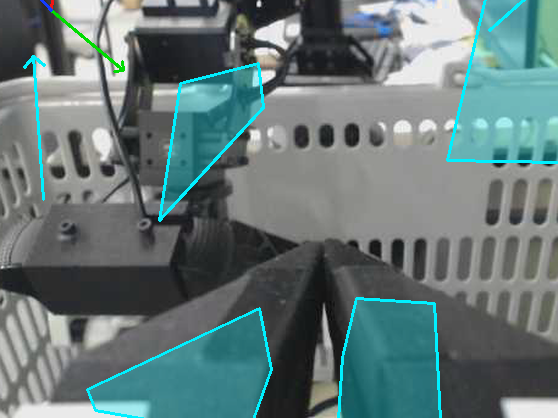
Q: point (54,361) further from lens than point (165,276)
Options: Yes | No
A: Yes
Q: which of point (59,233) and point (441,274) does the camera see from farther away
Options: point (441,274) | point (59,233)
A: point (441,274)
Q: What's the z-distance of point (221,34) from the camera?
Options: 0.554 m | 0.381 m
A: 0.381 m
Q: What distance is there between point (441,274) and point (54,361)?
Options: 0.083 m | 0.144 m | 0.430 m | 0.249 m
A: 0.249 m
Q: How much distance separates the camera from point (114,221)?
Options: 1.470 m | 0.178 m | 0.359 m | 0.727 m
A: 0.359 m
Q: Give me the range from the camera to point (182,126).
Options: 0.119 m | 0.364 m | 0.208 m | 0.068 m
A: 0.364 m
